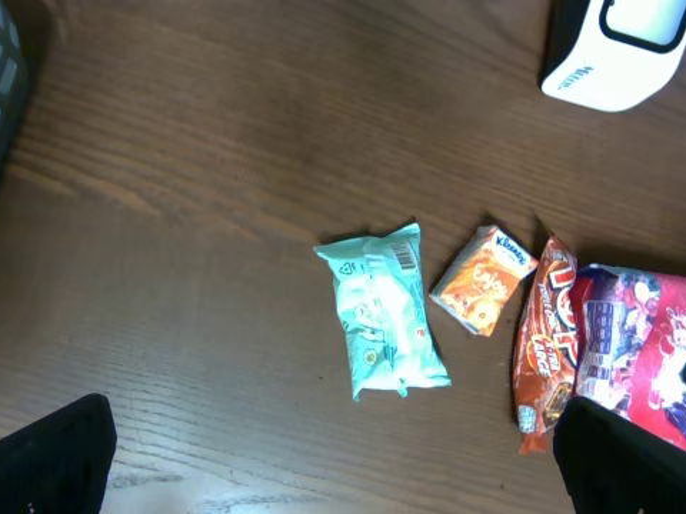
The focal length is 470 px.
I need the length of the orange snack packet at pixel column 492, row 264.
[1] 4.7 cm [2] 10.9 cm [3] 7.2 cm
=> 3
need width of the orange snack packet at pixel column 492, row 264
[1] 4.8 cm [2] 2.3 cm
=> 1
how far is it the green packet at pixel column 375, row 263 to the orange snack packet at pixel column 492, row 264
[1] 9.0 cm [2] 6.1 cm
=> 1
